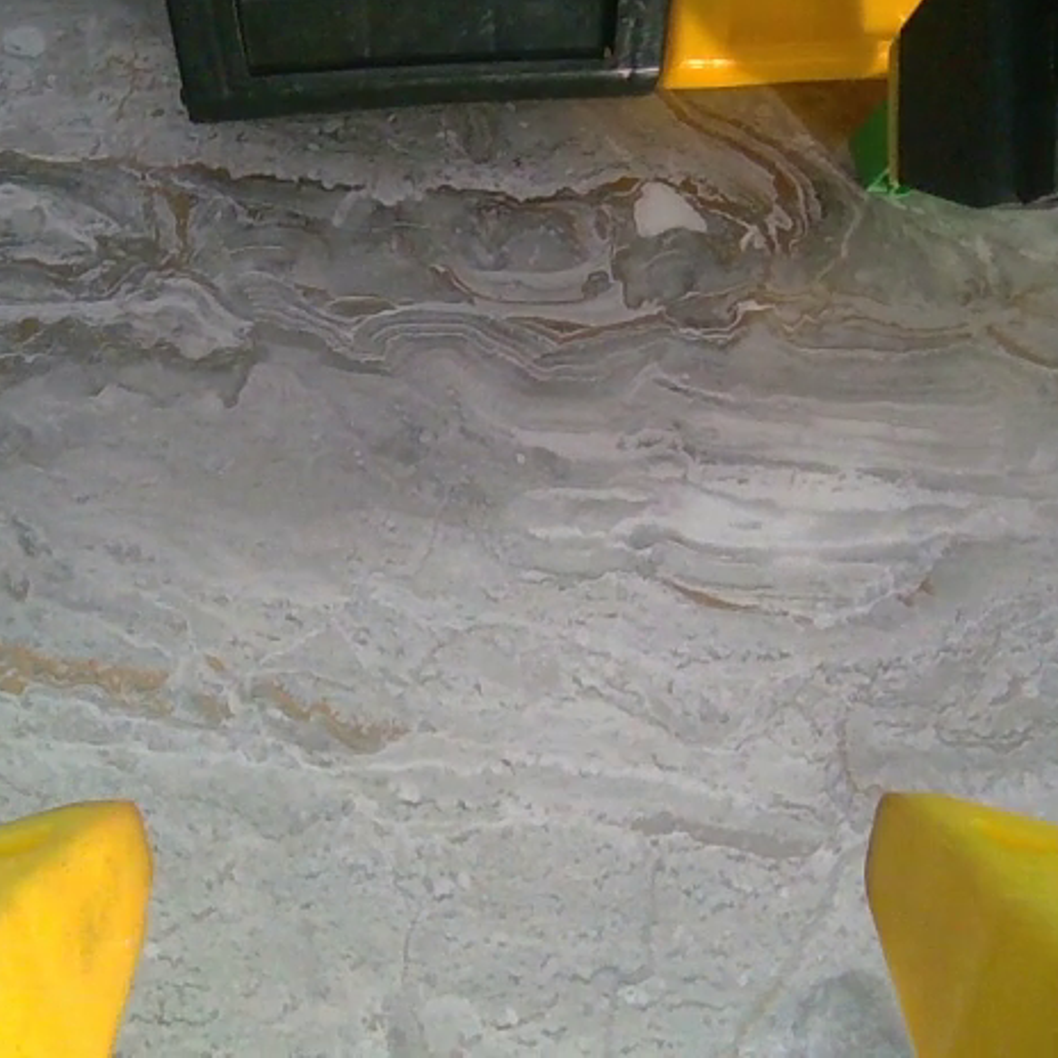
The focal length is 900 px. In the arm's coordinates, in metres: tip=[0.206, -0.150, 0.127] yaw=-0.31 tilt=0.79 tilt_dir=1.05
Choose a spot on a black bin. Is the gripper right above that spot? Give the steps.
Black bin: at (413, 44)
Going straight down, the gripper lands at: (399, 829)
Error right in the picture ≈ -0.007 m
Error up in the picture ≈ 0.177 m
Picture right, in the arm's axes = (cos(yaw), sin(yaw)) = (cos(-0.31), sin(-0.31)) = (0.952, -0.305)
Picture up, in the arm's axes = (-sin(yaw), cos(yaw)) = (0.305, 0.952)
Move = error right · picture right + error up · picture up = -0.007 · (0.952, -0.305) + 0.177 · (0.305, 0.952) = (0.047, 0.171) m
Goal = tip + move = (0.206, -0.150) + (0.047, 0.171) = (0.253, 0.021) m
Length of the move = √(0.047² + 0.171²) = 0.177 m
Lined up (within 0.02 m)? 0.177 ≥ 0.02, so no
